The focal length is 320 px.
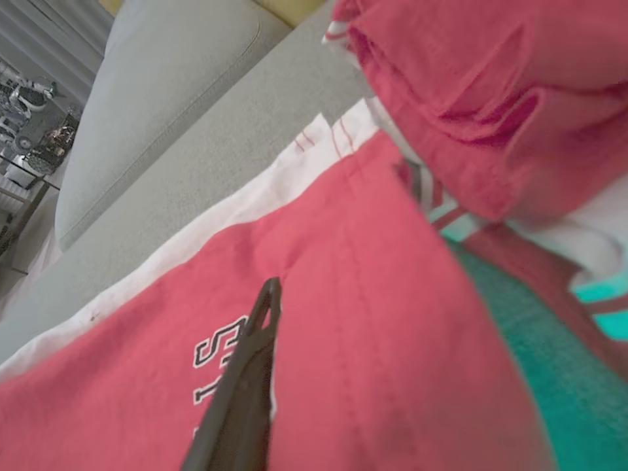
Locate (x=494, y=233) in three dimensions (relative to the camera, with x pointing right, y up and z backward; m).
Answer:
(0.054, 0.000, -0.101)

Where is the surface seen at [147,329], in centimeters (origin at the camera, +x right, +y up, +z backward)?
(-7.2, -4.1, -13.1)

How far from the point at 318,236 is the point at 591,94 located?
0.075m

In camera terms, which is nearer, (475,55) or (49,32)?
(475,55)

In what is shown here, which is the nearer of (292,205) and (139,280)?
(292,205)

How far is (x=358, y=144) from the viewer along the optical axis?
0.415 ft

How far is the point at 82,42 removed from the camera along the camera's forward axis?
2.781 metres

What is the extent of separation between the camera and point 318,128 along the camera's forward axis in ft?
0.518

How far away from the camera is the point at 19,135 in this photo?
248.8 cm

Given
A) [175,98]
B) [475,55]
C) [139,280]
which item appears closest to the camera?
[475,55]

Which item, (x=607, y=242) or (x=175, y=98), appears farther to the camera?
(x=175, y=98)

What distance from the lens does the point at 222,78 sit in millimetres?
473

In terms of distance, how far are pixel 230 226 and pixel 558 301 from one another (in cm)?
11.4

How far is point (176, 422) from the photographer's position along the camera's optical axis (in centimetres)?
10.2

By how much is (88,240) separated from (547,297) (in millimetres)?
368

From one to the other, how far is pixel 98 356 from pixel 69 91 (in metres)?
3.856

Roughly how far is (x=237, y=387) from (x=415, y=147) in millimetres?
110

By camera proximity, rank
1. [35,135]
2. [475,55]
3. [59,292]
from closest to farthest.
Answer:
[475,55]
[59,292]
[35,135]

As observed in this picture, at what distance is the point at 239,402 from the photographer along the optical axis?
5.9 centimetres

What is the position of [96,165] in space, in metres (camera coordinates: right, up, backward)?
(-0.372, 0.122, -0.528)

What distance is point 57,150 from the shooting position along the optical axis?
2.622m

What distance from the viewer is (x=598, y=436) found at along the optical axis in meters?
0.076
